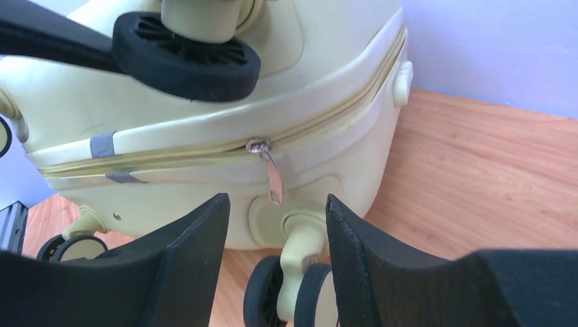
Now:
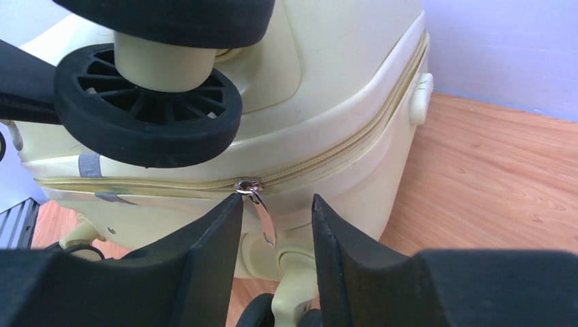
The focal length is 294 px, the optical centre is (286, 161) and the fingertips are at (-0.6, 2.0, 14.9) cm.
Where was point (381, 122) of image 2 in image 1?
[370, 93]
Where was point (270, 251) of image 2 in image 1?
[276, 216]
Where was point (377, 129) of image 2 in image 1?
[367, 98]
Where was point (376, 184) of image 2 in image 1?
[367, 151]
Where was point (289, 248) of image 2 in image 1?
[294, 211]
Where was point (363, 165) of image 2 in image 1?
[356, 129]
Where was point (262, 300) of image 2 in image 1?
[269, 259]
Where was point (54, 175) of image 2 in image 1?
[63, 161]
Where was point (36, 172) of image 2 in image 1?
[42, 161]
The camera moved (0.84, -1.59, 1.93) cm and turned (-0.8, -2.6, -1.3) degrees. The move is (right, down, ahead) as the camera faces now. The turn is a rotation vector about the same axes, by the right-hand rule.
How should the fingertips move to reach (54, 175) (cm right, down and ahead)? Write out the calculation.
In image 1: (63, 161)
Lens distortion: small
Corrected for the turn = (63, 161) rotated by (0.8, 2.6, 1.3) degrees = (83, 152)
Shift in x = 83 − 54 = 29 px
Pixels from centre = 83 − 286 = -203 px
Depth = (focal length × move right − pixels from centre × move ahead) ÷ shift = (294 × 0.84 − (-203) × 1.93) ÷ 29 = (246.96 − (-391.79)) ÷ 29 = 638.75 ÷ 29 = 22.0 cm
Right of the camera ≈ -17.6 cm
Down from the camera ≈ 1.0 cm
Offset = (right, down, depth) − fingertips = (-17.6, 1.0, 22.0) − (-0.6, 2.0, 14.9) = (-17.0, -1.0, 7.1) cm
If I closed now, would that point be between the fingertips? no
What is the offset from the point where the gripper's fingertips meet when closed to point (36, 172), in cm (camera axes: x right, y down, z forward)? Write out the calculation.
In image 1: (42, 161)
Lens distortion: small
Corrected for the turn = (42, 161) rotated by (0.8, 2.6, 1.3) degrees = (64, 152)
Shift in x = 64 − 36 = 28 px
Pixels from centre = 64 − 286 = -222 px
Depth = (focal length × move right − pixels from centre × move ahead) ÷ shift = (294 × 0.84 − (-222) × 1.93) ÷ 28 = (246.96 − (-428.46)) ÷ 28 = 675.42 ÷ 28 = 24.1 cm
Right of the camera ≈ -20.8 cm
Down from the camera ≈ 0.8 cm
Offset = (right, down, depth) − fingertips = (-20.8, 0.8, 24.1) − (-0.6, 2.0, 14.9) = (-20.2, -1.2, 9.2) cm
If I closed now, would that point be between the fingertips? no
